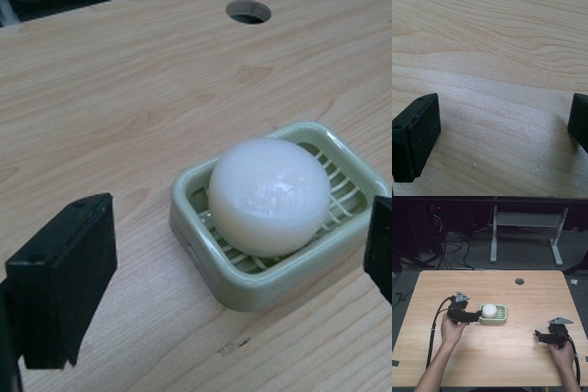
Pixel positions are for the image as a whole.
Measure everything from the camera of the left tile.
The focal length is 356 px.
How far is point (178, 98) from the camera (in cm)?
29.5
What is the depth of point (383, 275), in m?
0.09
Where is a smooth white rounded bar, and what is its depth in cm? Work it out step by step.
Location: (270, 196)
Endpoints: (218, 163), (317, 229)
Size in pixels = √((317 - 218)² + (229 - 163)²) = 119 px
Real size ≈ 6.3 cm
Depth = focal length · real size / size in pixels = 356 · 6.3 / 119 = 18.8 cm
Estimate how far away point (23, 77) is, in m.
0.30
